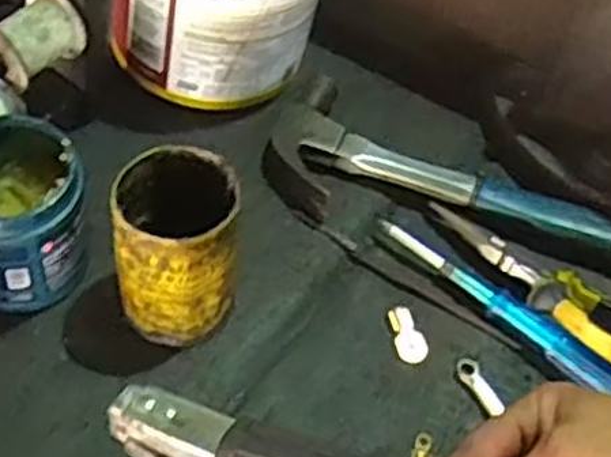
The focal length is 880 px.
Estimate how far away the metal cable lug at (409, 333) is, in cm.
59.0
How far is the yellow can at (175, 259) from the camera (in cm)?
55.4
